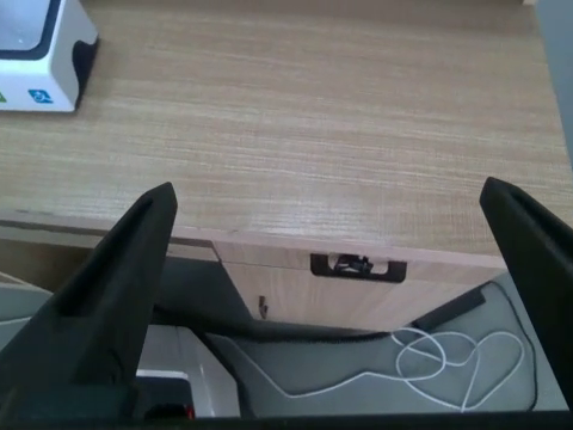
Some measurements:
estimated 3D distance, the surface at (82, 92) to the surface at (379, 68) (millimetres) = 322
estimated 3D distance, the surface at (69, 37) to the surface at (270, 77) (millimetres) = 203
estimated 3D distance, the surface at (299, 399) to the surface at (235, 30) (millimetres) = 916
more distant: the surface at (299, 399) or the surface at (270, 77) = surface at (299, 399)
